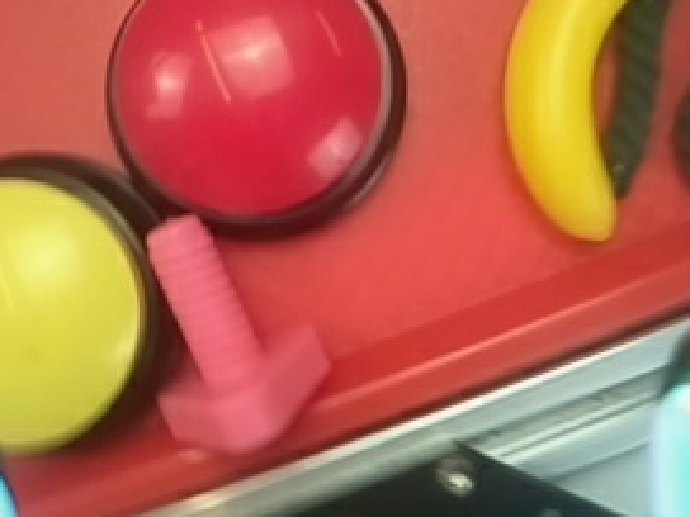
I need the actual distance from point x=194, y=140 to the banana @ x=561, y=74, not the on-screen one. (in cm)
10.2
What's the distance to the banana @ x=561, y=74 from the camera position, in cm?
22.7
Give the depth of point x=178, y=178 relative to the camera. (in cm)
22.3
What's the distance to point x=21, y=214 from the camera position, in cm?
21.6
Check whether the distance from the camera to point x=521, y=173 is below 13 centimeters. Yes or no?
no
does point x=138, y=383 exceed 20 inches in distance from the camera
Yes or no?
no
